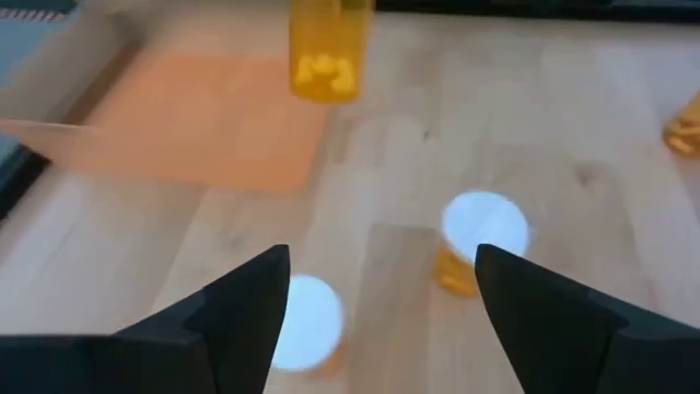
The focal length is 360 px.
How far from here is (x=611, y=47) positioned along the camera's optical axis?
1.188ft

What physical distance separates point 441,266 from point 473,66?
0.23m

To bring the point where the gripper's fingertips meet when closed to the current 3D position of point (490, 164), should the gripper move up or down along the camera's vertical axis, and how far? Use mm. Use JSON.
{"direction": "up", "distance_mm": 48}

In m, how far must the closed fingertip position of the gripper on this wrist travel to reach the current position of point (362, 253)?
0.15

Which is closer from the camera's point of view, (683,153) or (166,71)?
(683,153)

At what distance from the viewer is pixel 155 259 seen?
261 mm

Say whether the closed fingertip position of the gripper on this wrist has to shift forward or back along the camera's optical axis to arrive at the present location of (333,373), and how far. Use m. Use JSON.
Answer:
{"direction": "forward", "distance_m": 0.104}

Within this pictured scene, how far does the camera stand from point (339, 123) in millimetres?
325

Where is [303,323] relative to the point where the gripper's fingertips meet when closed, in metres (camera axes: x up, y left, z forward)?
(-0.039, 0.034, 0.058)

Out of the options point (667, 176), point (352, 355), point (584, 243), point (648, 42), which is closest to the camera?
point (352, 355)

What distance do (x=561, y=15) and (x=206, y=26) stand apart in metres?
0.39

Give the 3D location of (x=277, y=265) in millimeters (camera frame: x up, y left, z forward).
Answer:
(-17, 20, 93)

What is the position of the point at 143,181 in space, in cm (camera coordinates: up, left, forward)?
(1.6, 17.9, 30.1)

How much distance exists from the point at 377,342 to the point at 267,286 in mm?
157

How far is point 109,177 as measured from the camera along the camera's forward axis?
30.4 centimetres

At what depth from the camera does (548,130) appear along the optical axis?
30.7 cm

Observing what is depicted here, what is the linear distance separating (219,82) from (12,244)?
222 mm

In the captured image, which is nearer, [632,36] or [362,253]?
[362,253]

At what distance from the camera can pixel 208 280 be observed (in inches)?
9.85

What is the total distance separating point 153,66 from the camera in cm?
38.5

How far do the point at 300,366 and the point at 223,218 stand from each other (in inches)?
6.09

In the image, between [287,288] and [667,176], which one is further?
[667,176]

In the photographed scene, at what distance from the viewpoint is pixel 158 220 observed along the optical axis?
280 mm

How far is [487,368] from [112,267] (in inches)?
10.55

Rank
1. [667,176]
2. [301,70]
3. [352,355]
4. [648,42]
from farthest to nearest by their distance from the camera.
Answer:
[648,42], [667,176], [352,355], [301,70]

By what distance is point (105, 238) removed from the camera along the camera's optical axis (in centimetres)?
27.3

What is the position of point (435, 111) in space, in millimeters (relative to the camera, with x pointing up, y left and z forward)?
(83, -77, 327)
